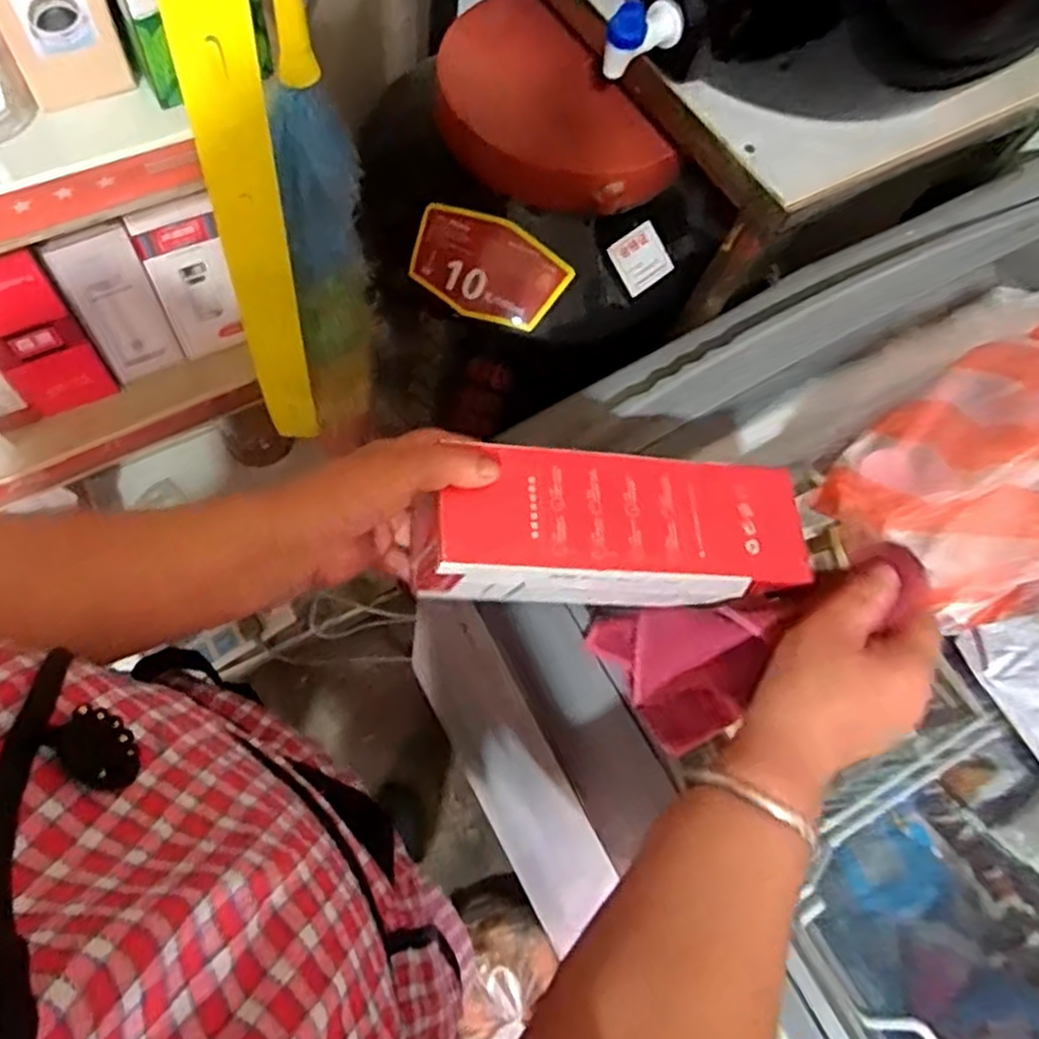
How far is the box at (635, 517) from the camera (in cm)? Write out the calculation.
Opposite edges: (413, 527), (807, 544)
Real span ≈ 22.3 cm
Apparent span = √((807 − 413)² + (544 − 527)²) = 394 px
Focal length ≈ 760 px
Distance = focal length × real span ÷ apparent span = 760 × 22.3 ÷ 394 = 43.0 cm
